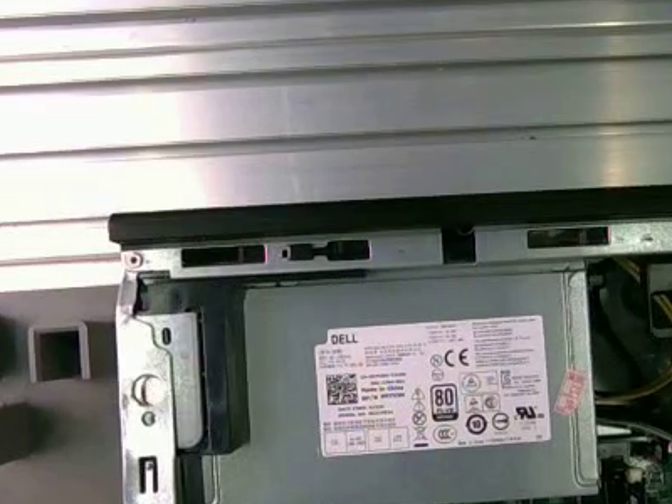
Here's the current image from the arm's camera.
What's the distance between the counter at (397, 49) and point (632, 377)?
roughly 23.4 centimeters

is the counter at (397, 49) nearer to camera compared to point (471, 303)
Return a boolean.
false

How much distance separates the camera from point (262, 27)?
roughly 40.7 centimeters

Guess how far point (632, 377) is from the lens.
roughly 35.9 centimeters

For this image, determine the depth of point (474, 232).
roughly 21.4 centimeters

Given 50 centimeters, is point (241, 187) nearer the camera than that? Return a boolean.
true

